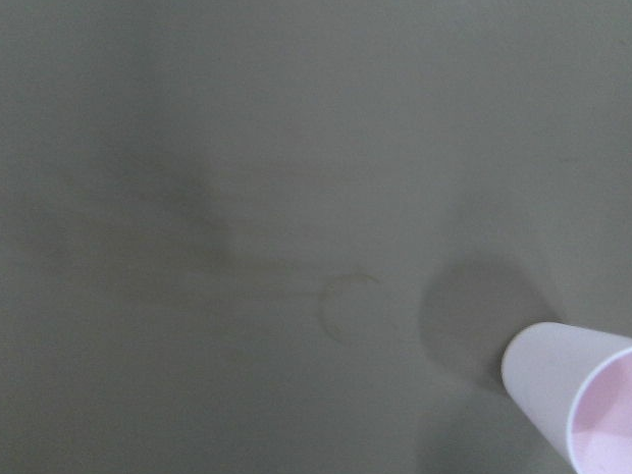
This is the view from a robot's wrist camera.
The range from the camera to the point at (228, 10) is 0.260 m.
The z-distance from the camera to the point at (286, 280) is 0.276 m.
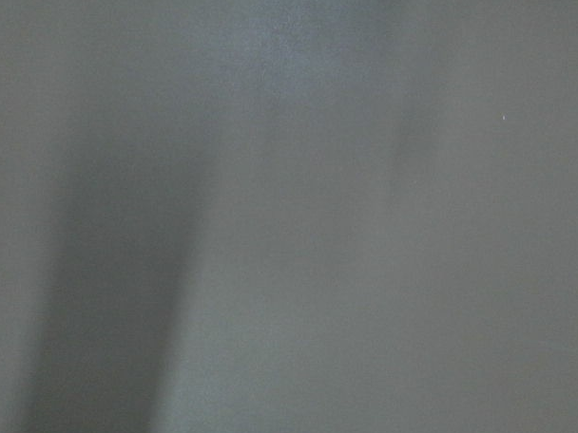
The range from the camera to the point at (519, 198) is 0.340 m.
The z-distance from the camera to the point at (539, 152) is 0.341 m.
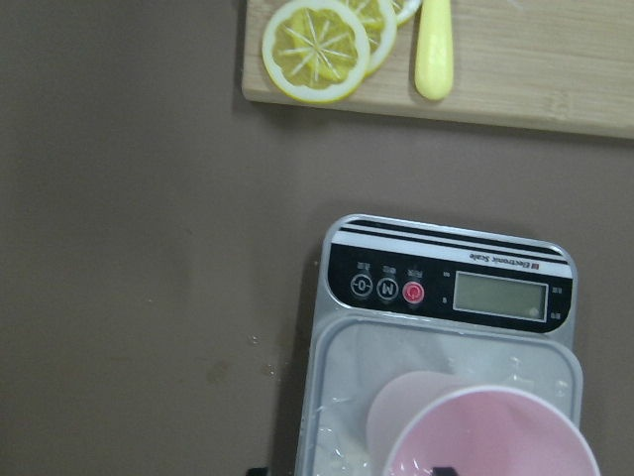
The range from the camera to the point at (352, 268) is 0.251 m.
The z-distance from the camera to the point at (493, 242) is 0.259 m.
